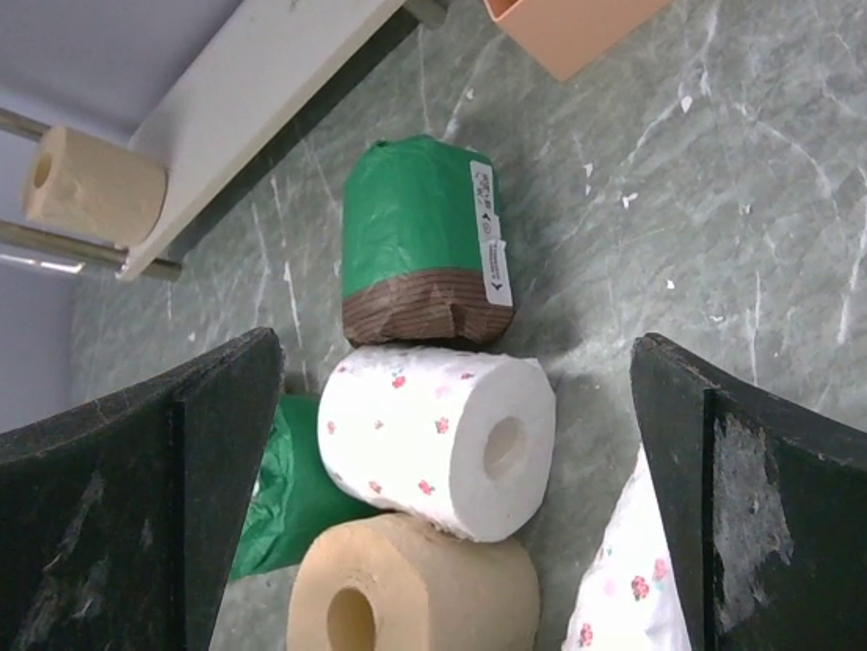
Suppose another picture is butted against this photo's right edge. Is the green roll at (298, 502) nearer that shared border than the opposite edge? no
Scanning upward from the bottom edge of the image, which of the green-wrapped roll at (424, 247) or the green roll at (298, 502) do you hit first? the green roll
